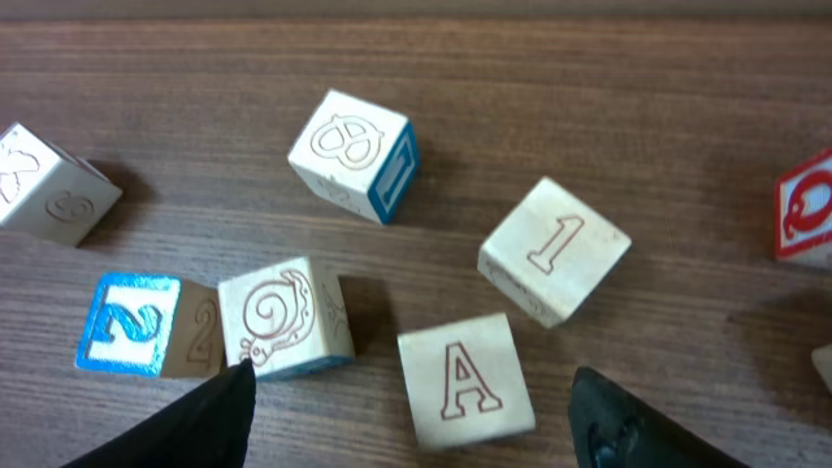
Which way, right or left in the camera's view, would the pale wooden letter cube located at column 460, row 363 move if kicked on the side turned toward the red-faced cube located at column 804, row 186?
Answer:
Left.
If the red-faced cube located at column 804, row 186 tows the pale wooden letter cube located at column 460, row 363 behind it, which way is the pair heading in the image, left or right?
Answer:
Right.
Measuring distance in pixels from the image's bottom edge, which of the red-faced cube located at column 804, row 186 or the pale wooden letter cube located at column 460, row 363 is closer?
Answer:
The pale wooden letter cube.
